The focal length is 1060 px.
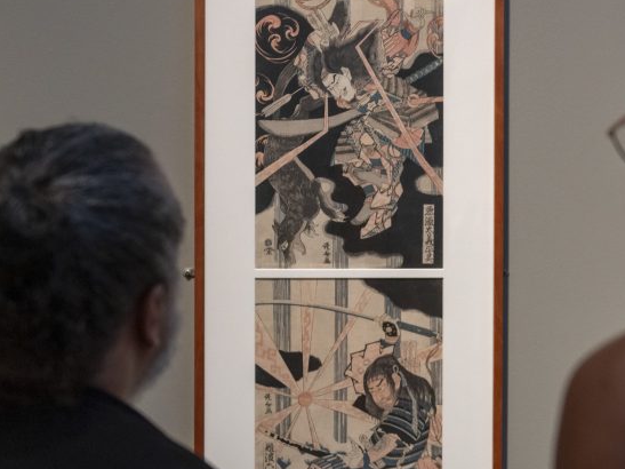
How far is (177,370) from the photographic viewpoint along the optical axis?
1.91 meters

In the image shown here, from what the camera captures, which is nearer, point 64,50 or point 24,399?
point 24,399

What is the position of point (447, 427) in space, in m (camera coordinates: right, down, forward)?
(0.24, 0.34, 1.88)

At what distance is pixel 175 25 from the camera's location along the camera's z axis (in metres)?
1.92

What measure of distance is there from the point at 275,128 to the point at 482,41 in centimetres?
40

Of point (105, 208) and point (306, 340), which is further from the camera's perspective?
point (306, 340)

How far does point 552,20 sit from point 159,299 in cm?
124

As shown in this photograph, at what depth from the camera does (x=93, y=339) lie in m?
0.87

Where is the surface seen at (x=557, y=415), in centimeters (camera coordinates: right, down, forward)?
(45, 33, 191)

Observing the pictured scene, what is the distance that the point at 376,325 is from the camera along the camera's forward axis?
6.20ft

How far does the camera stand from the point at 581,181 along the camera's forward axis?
76.1 inches

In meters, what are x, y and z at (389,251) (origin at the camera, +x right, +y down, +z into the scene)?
(0.14, 0.03, 1.89)

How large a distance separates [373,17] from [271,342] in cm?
60

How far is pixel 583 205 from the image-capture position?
6.35ft

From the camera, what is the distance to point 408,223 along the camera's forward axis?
74.4 inches

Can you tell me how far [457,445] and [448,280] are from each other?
11.6 inches

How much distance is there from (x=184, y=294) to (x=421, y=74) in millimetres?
575

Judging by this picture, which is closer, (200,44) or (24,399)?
(24,399)

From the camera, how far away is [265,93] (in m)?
1.89

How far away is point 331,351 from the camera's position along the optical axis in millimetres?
1888

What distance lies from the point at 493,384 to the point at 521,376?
7cm
